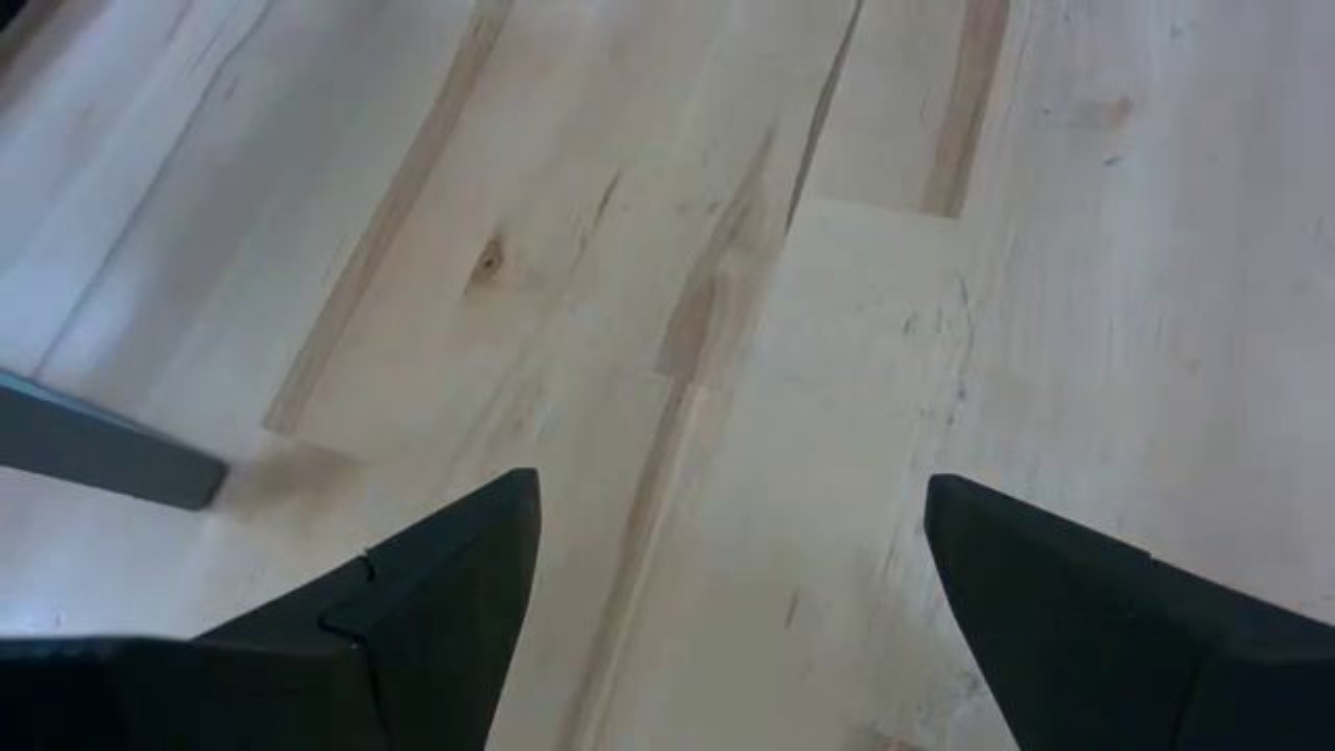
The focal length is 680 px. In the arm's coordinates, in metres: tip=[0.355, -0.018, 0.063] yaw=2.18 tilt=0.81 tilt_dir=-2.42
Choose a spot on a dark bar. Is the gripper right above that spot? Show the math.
Dark bar: at (67, 441)
Spot straight below the gripper: (745, 562)
Offset right in the picture ≈ -0.150 m
Offset up in the picture ≈ 0.023 m
Picture right, in the arm's axes = (cos(yaw), sin(yaw)) = (cos(2.18), sin(2.18)) = (-0.572, 0.820)
Picture up, in the arm's axes = (-sin(yaw), cos(yaw)) = (-0.820, -0.572)
Move = offset right · picture right + offset up · picture up = -0.150 · (-0.572, 0.820) + 0.023 · (-0.820, -0.572) = (0.067, -0.136) m
New position = tip + move = (0.355, -0.018) + (0.067, -0.136) = (0.422, -0.154) m
Length of the move = √(0.067² + (-0.136)²) = 0.152 m
Lined up (within 0.02 m)? 0.152 ≥ 0.02, so no
